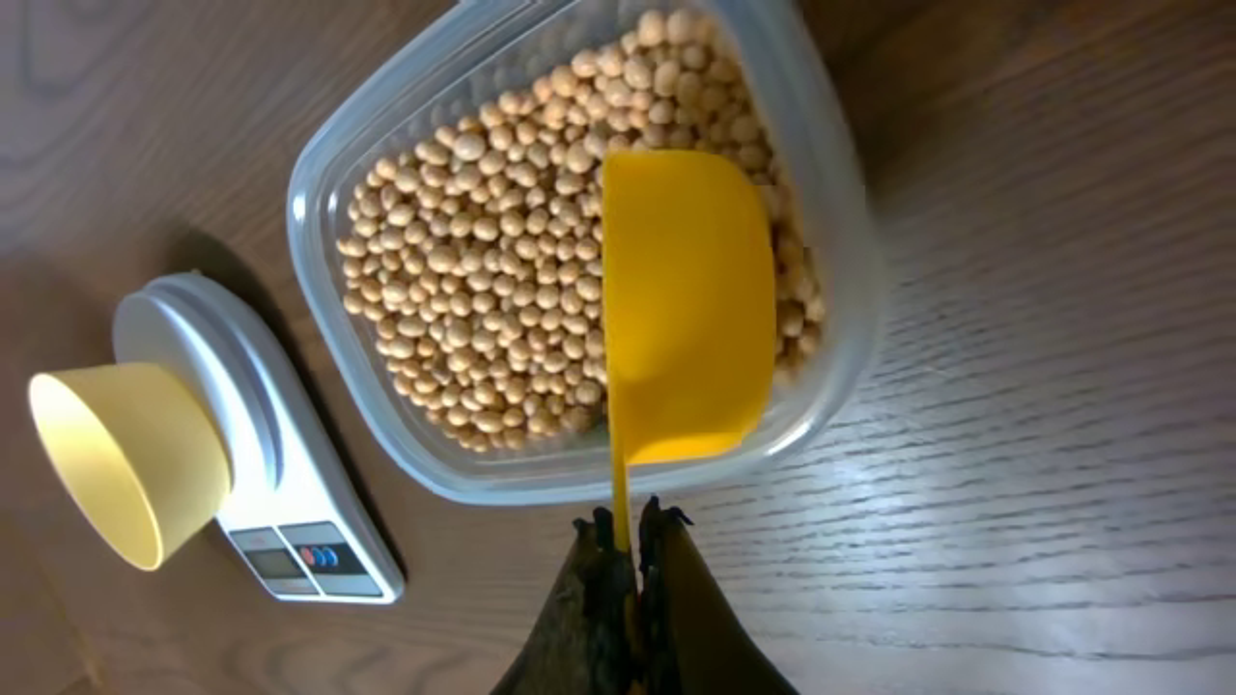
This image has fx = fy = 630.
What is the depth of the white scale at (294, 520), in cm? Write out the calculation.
Real span ≈ 21.6 cm
Edge pixels: (154, 283), (352, 601)
Span in pixels = √((352 - 154)² + (601 - 283)²) = 375 px
Depth = focal length × real span / span in pixels = 630 × 21.6 / 375 = 36.3 cm
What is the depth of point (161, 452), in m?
0.312
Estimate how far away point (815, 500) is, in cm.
21.4
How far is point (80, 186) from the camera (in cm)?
41.3
